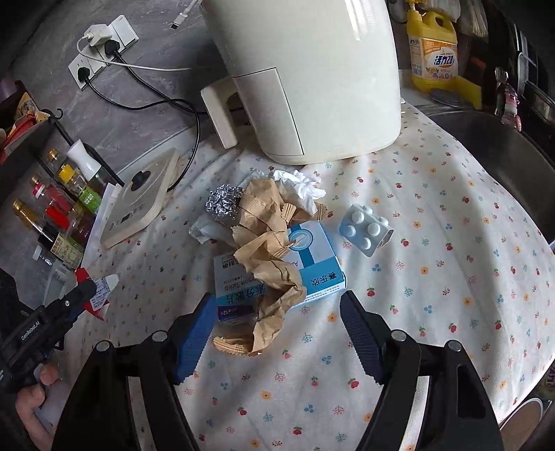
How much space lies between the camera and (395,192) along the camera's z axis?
19.9 cm

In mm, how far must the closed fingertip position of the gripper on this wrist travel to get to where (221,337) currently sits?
54

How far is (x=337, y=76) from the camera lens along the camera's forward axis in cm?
15.6

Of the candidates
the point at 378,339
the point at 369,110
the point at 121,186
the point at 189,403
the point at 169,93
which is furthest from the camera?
the point at 121,186

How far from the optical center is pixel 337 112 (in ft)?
0.620

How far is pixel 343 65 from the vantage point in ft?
0.475

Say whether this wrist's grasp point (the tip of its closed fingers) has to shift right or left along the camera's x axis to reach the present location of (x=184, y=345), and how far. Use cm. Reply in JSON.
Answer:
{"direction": "left", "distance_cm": 3.8}

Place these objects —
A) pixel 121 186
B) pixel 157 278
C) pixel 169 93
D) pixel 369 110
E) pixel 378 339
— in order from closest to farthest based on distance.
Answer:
pixel 378 339 < pixel 369 110 < pixel 157 278 < pixel 169 93 < pixel 121 186

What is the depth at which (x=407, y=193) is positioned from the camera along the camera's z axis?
193mm

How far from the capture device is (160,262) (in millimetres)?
251

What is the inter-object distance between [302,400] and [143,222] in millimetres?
311

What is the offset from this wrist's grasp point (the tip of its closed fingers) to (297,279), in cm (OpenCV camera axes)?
(1.2, -0.9, 0.8)

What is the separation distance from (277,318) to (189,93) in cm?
44.6

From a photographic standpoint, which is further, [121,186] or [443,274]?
[121,186]

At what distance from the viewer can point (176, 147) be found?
1.364 feet

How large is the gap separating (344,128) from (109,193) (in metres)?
0.512

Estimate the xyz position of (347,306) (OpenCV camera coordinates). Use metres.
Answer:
(0.034, 0.033, 0.096)

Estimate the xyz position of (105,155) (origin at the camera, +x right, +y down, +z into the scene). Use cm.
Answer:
(-44.0, -21.0, 38.1)

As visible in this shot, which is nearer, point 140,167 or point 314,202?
point 314,202

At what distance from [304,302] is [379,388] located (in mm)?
91

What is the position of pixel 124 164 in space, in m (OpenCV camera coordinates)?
(-0.393, -0.188, 0.419)

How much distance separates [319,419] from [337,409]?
0.015 meters

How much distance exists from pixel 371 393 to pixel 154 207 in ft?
1.144

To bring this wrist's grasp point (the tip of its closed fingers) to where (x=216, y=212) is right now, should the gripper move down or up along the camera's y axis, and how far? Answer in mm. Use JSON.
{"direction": "up", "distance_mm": 61}

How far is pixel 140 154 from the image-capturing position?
415 mm

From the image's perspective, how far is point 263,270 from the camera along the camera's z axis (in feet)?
0.433

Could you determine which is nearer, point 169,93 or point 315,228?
point 315,228
